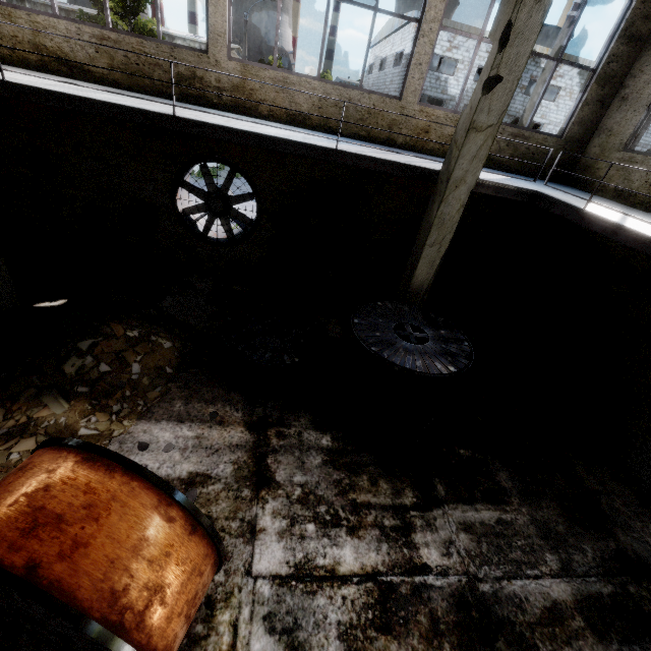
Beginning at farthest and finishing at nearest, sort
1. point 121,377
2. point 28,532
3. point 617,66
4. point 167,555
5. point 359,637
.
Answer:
1. point 617,66
2. point 121,377
3. point 359,637
4. point 167,555
5. point 28,532

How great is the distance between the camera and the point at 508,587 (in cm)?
423

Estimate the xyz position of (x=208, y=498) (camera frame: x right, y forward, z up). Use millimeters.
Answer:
(-1597, 4426, -2358)

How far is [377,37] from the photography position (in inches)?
1341

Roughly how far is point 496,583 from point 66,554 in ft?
15.9

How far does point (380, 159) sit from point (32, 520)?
6061mm

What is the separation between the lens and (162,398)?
562 centimetres

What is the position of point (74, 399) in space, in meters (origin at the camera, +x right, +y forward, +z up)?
(-3.88, 5.04, -1.14)

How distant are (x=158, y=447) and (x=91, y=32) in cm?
781

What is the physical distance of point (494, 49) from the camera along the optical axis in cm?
441

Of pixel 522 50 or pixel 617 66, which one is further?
pixel 617 66

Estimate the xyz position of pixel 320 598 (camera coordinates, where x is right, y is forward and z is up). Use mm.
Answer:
(-53, 3773, -3166)

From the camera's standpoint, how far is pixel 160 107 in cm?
552

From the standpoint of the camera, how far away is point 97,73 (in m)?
6.59

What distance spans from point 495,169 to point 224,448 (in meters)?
8.75

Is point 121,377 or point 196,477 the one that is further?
point 121,377

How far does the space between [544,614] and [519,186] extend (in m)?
6.48

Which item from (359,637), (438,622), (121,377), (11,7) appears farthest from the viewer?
(11,7)

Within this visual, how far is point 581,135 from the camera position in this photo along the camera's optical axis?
25.5ft

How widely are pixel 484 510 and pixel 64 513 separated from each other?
17.5ft

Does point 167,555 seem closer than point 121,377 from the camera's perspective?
Yes

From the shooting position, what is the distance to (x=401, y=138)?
7590 mm

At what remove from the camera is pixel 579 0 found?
384 inches
